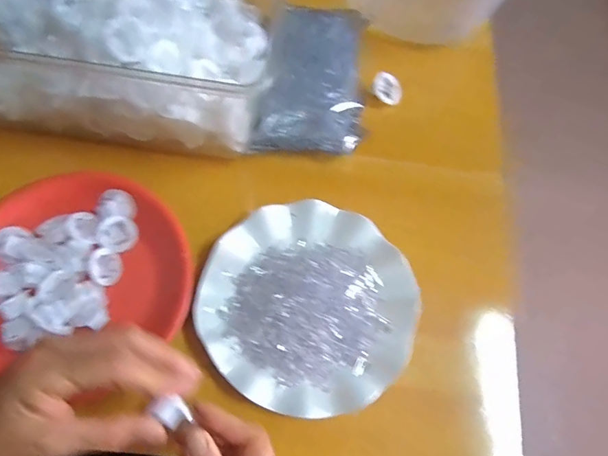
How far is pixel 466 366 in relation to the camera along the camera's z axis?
1.411 ft

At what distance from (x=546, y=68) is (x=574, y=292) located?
59.8cm

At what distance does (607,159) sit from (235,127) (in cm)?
103.5

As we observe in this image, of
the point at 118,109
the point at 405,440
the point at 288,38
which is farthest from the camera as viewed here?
the point at 288,38

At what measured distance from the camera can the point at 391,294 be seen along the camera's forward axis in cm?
39.2

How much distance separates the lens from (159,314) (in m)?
0.358

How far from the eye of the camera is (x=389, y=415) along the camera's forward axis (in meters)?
0.426

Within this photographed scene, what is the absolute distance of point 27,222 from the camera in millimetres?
380

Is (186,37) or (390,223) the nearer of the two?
(186,37)

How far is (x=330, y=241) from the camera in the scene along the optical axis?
0.406 m

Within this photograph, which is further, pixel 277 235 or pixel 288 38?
pixel 288 38

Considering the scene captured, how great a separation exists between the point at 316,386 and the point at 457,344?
166mm

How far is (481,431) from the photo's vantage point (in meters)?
0.402

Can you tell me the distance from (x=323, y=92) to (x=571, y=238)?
891mm

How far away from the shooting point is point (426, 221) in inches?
18.63

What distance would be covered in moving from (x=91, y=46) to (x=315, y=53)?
22.0cm

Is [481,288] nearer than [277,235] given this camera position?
No

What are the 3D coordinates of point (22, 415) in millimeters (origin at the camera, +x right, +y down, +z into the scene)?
(-152, 101, 222)

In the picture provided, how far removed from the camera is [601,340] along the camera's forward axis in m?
0.971

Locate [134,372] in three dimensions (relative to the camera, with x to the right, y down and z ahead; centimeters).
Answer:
(-9.4, 8.0, 23.2)

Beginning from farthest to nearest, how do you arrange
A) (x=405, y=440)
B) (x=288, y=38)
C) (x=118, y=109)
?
(x=288, y=38), (x=405, y=440), (x=118, y=109)

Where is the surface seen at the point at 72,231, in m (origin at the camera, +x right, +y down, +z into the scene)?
(-0.205, 0.003, 0.373)

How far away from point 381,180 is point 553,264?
81.1cm
